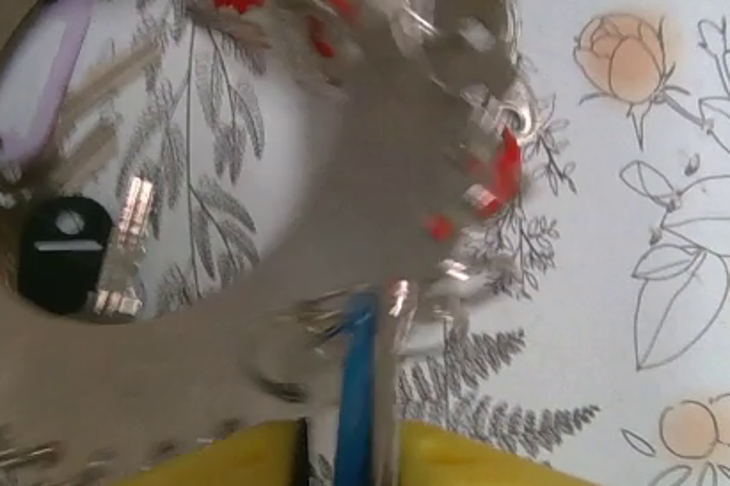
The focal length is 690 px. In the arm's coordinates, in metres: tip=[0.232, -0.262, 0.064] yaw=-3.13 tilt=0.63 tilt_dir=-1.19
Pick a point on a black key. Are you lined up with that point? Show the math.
Black key: at (63, 249)
Going straight down, the gripper lands at: (404, 398)
Gap right in the image ≈ -0.074 m
Gap up in the image ≈ 0.032 m
Image right, in the arm's axes = (cos(yaw), sin(yaw)) = (cos(-3.13), sin(-3.13)) = (-1.000, -0.012)
Image up, in the arm's axes = (-sin(yaw), cos(yaw)) = (0.012, -1.000)
Move = gap right · image right + gap up · image up = -0.074 · (-1.000, -0.012) + 0.032 · (0.012, -1.000) = (0.074, -0.031) m
Target = tip + move = (0.232, -0.262) + (0.074, -0.031) = (0.306, -0.293) m
Length of the move = √(0.074² + (-0.031)²) = 0.080 m
Lined up (within 0.02 m)? 0.080 ≥ 0.02, so no
